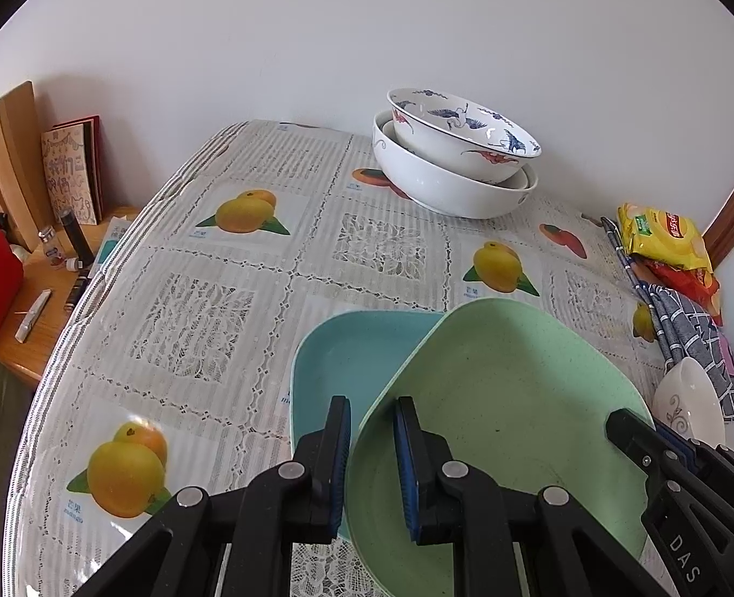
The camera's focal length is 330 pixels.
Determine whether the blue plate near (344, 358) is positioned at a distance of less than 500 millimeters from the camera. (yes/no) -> yes
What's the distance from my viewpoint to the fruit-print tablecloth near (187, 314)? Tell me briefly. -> From the lens, the fruit-print tablecloth near (187, 314) is about 215 millimeters away.
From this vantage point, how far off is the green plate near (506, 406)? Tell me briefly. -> Measured from the camera, the green plate near (506, 406) is 145 millimeters away.
